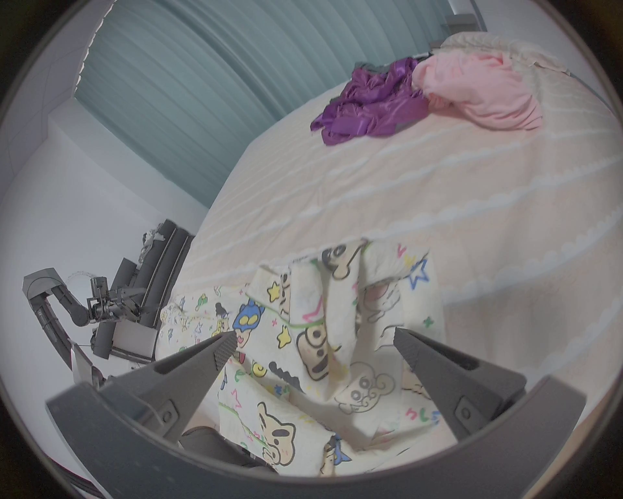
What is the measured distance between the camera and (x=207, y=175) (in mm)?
1706

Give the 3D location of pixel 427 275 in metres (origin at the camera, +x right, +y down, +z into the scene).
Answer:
(0.094, 0.021, 0.119)

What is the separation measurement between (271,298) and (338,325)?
0.345ft

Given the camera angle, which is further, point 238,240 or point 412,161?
point 238,240

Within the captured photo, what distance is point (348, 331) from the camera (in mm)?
99

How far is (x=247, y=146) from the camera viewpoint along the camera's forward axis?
1.436 m

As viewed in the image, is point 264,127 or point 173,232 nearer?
point 264,127

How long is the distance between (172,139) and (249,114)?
953mm

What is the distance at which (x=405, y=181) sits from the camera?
186 millimetres

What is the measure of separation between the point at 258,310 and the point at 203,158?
6.705 ft

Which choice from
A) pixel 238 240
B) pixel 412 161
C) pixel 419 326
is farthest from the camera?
pixel 238 240

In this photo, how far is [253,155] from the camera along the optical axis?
0.775 meters

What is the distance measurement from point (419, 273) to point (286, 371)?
0.137 m

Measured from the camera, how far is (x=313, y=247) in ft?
0.688

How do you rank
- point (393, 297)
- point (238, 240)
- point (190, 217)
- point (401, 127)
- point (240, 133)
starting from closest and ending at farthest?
point (393, 297) → point (401, 127) → point (238, 240) → point (240, 133) → point (190, 217)

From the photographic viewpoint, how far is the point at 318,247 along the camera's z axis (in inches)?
8.08

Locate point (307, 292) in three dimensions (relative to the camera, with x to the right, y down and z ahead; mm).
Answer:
(-2, 27, 104)

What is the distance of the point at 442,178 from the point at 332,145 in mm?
255

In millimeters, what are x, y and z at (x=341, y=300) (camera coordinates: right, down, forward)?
(19, 32, 103)

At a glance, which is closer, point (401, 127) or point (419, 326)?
point (419, 326)

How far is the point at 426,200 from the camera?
0.157m

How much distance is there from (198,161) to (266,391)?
85.94 inches

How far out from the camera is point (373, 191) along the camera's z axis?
0.208 m
